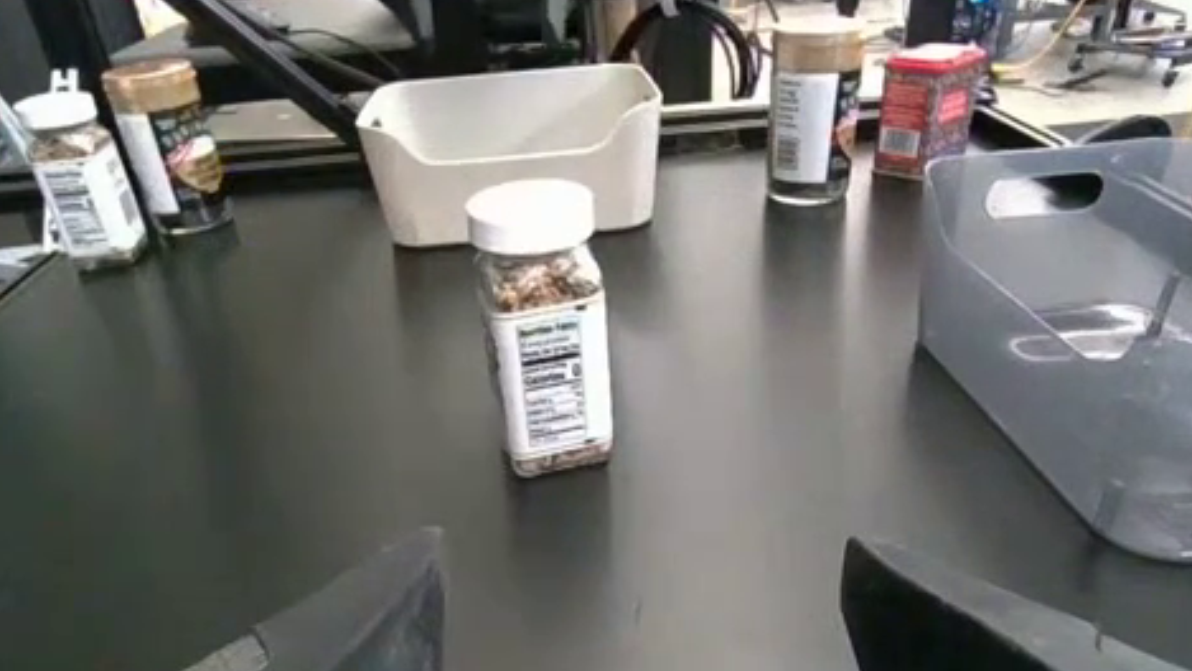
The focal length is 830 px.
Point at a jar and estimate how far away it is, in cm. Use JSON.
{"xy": [529, 217], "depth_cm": 28.0}
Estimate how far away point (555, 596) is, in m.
0.28
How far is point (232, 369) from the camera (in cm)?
43.9
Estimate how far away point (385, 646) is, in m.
0.08
